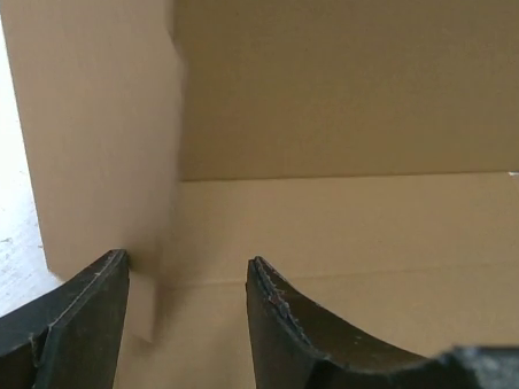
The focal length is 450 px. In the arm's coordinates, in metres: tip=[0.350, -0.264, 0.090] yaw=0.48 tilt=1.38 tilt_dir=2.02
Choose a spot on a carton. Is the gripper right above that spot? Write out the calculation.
Carton: pixel (332, 99)
Where the gripper would land: (167, 322)
Offset right in the image ≈ 0.063 m
Offset up in the image ≈ 0.084 m
Image right, in the arm's axes = (cos(yaw), sin(yaw)) = (cos(0.48), sin(0.48)) = (0.887, 0.462)
Image up, in the arm's axes = (-sin(yaw), cos(yaw)) = (-0.462, 0.887)
Move = offset right * image right + offset up * image up = 0.063 * (0.887, 0.462) + 0.084 * (-0.462, 0.887) = (0.017, 0.104) m
Goal = tip + move = (0.350, -0.264) + (0.017, 0.104) = (0.367, -0.160) m
Length of the move = sqrt(0.017^2 + 0.104^2) = 0.105 m
Lined up (within 0.02 m)? 0.105 >= 0.02, so no
